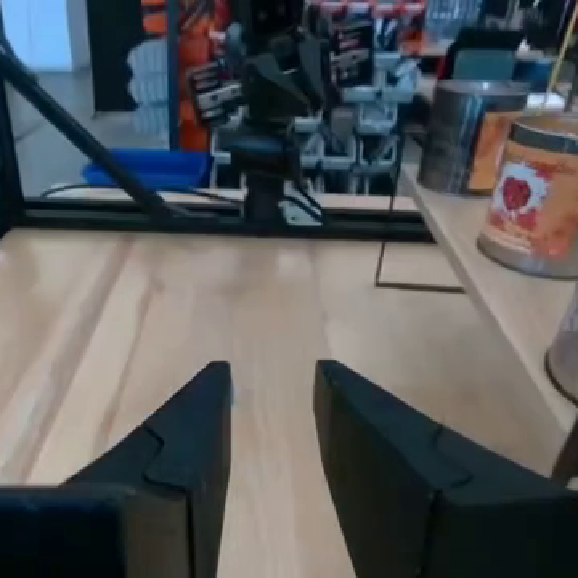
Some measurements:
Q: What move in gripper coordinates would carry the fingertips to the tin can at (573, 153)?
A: right: 7.6 inches / up: 1.0 inches / forward: 8.2 inches
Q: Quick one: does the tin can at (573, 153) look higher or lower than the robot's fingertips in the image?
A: higher
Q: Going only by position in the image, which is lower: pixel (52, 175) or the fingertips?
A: the fingertips
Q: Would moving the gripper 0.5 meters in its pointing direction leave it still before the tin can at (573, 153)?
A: nope
